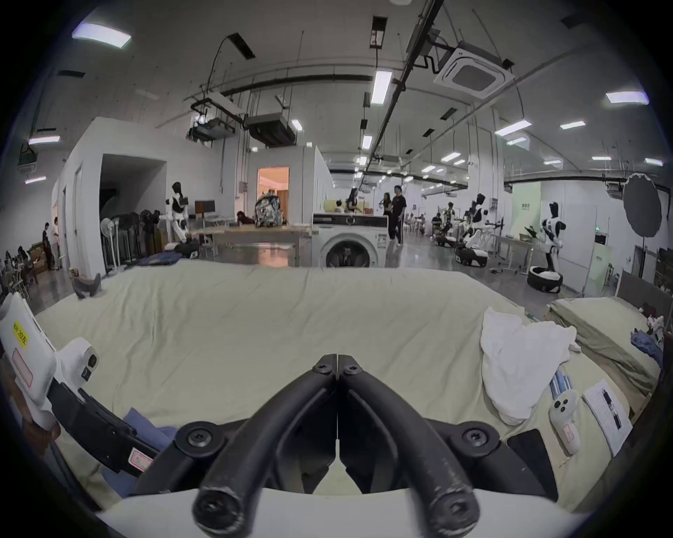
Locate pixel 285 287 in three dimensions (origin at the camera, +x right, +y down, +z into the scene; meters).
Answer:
(-0.197, 0.070, 0.748)

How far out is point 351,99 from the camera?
17.643 feet

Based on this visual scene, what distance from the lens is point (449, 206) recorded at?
5.967 meters

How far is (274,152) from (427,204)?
581.0 centimetres

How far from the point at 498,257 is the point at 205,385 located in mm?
6552

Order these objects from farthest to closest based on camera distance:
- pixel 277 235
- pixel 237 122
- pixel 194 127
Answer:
pixel 237 122, pixel 194 127, pixel 277 235

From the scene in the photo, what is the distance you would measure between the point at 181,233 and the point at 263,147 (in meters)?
4.517

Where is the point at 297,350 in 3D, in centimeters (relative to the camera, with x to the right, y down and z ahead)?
(-8.6, 17.7, 40.5)

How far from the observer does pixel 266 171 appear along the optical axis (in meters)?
6.205

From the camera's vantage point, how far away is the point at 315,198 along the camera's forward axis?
653.2 centimetres

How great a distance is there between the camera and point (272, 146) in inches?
226.81

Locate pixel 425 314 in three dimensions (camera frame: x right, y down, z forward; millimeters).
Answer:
(269, 137, 553)

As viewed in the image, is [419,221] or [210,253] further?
[419,221]

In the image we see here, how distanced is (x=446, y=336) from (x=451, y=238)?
258.08 inches

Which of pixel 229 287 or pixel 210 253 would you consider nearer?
pixel 229 287

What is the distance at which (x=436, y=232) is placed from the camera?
6.572 metres

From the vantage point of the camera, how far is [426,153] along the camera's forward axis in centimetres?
674.5

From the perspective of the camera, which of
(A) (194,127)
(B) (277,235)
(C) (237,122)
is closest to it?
(B) (277,235)

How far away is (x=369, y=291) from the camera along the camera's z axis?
2.360 feet

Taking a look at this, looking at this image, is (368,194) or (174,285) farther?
(368,194)

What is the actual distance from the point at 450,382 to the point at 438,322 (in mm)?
230

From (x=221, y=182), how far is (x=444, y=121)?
28.338ft

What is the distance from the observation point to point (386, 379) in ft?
1.075
